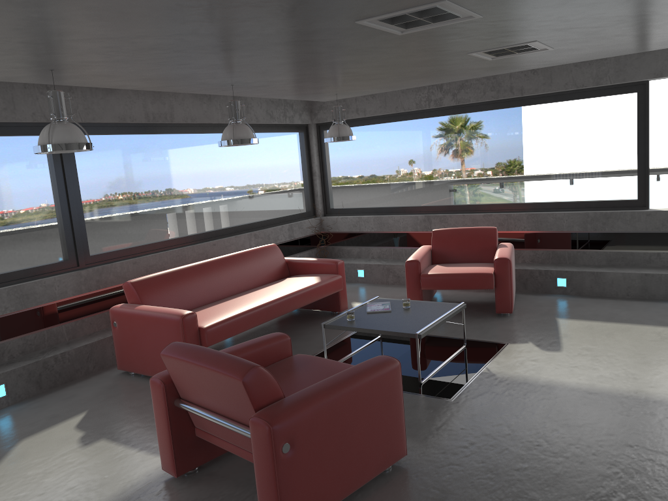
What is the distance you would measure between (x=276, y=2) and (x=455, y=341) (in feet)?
12.7

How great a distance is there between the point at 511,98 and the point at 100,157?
5.09 m

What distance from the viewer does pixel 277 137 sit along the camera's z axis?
871 centimetres

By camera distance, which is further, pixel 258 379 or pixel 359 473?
pixel 359 473

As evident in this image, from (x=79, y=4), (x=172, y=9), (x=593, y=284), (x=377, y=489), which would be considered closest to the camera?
(x=79, y=4)

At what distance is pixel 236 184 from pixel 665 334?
5.41 metres

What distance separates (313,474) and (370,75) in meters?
3.96

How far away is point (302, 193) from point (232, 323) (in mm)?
4237

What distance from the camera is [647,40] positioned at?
4917 millimetres

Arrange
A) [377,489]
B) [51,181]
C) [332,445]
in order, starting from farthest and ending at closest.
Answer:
[51,181] > [377,489] > [332,445]

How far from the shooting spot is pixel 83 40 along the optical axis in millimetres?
3238

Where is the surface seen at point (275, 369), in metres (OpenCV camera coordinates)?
(-0.39, 0.80, 3.88)

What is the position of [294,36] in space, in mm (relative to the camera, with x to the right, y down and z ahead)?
(-245, -1333, 3597)

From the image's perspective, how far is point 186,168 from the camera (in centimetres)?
725

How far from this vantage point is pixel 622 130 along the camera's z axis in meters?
6.95

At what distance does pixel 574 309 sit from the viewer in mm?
6432

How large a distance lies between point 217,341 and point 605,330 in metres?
3.73

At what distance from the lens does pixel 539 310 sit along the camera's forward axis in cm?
652

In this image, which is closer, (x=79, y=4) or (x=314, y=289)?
(x=79, y=4)

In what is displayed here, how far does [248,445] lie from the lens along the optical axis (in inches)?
125

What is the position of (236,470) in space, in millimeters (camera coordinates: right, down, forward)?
(-611, 1376, 3626)

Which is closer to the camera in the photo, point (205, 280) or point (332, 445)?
point (332, 445)

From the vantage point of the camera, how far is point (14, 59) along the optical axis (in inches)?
141
